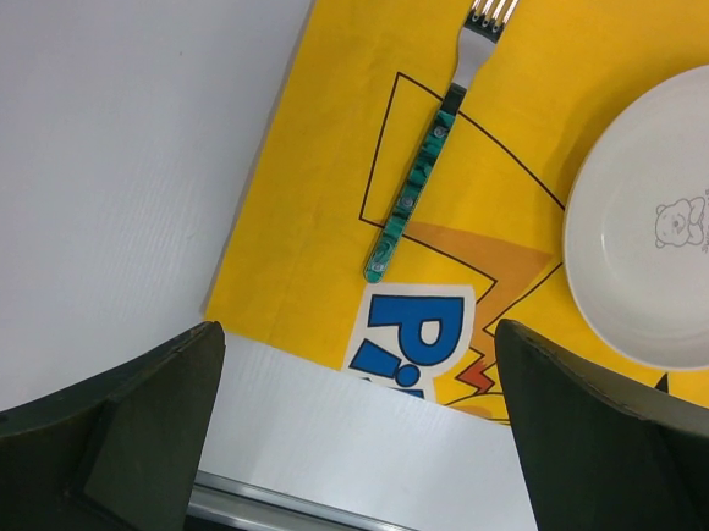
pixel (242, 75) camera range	0.28 m
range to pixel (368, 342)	0.33 m
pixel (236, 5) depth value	0.27 m
